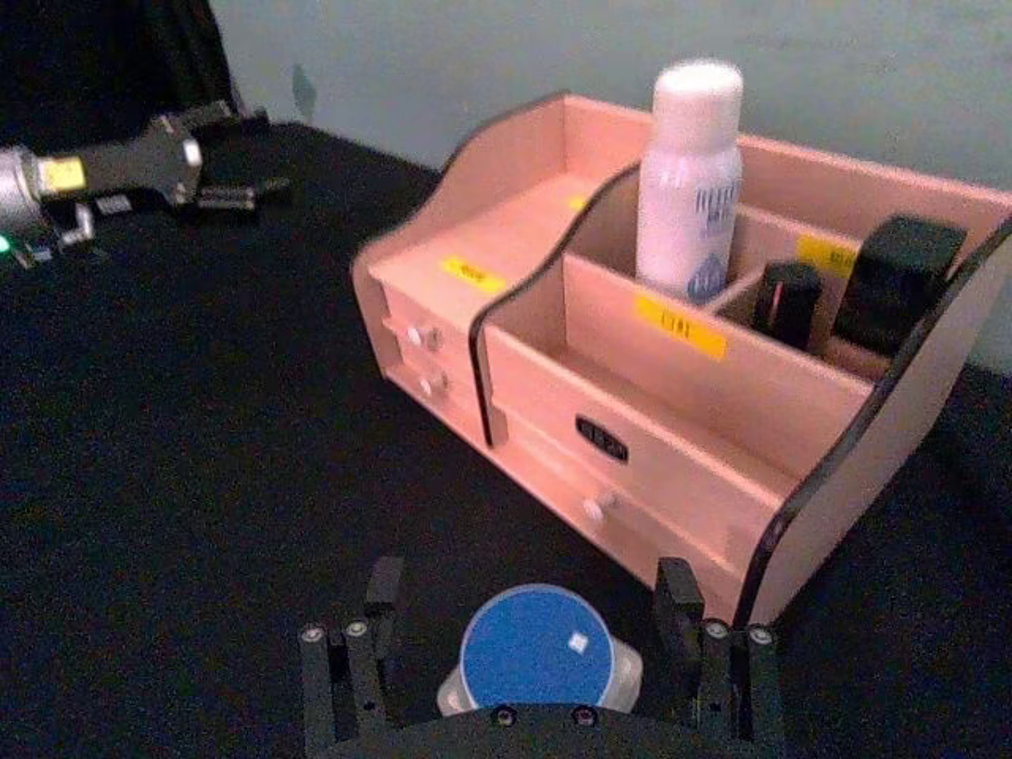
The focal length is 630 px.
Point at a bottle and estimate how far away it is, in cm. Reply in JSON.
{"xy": [690, 169], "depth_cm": 26.1}
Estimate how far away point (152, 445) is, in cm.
39.8
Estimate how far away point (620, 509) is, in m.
0.304
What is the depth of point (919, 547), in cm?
29.1
